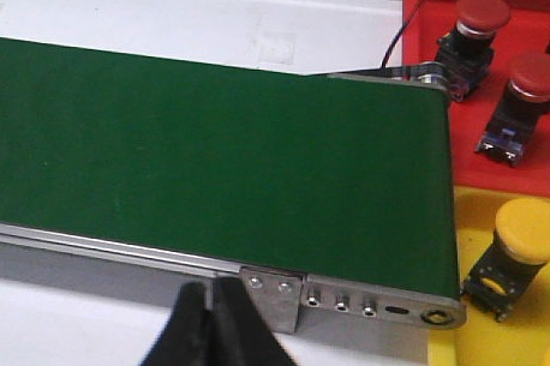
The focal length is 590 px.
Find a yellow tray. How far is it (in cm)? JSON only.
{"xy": [478, 353], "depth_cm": 34.5}
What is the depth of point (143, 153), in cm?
35.9
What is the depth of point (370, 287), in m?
0.30
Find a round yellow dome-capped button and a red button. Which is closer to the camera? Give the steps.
Round yellow dome-capped button: pixel (534, 232), depth ≈ 30.7 cm
Red button: pixel (483, 11), depth ≈ 41.9 cm
Compare the depths: 30.7 < 41.9
Closer: round yellow dome-capped button
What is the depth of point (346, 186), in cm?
33.9
